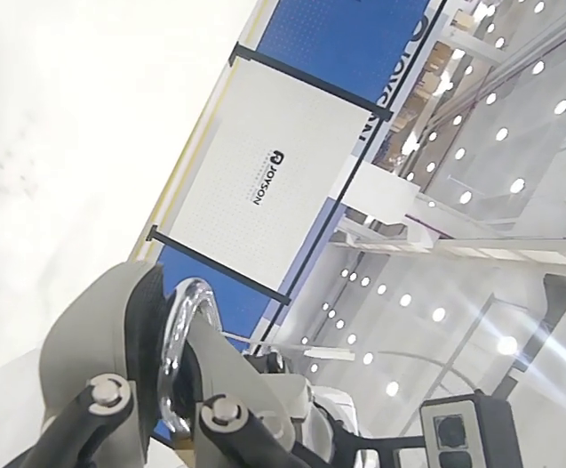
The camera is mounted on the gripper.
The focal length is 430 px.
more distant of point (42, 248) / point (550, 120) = point (550, 120)
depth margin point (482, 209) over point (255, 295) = 19.7 ft
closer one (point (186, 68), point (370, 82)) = point (186, 68)
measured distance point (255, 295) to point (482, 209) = 23.7 ft
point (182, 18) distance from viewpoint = 1.5 ft
